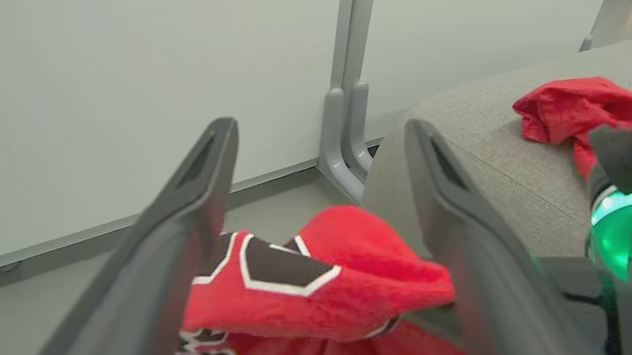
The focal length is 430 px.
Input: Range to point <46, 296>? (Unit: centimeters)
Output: 65.4cm.
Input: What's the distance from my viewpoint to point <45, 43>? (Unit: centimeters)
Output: 47.9cm.
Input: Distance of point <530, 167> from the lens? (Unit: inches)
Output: 18.1in.
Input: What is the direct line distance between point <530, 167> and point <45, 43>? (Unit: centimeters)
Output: 56.8cm.
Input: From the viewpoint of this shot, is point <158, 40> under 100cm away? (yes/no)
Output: Yes.
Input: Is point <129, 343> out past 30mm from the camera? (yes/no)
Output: Yes.
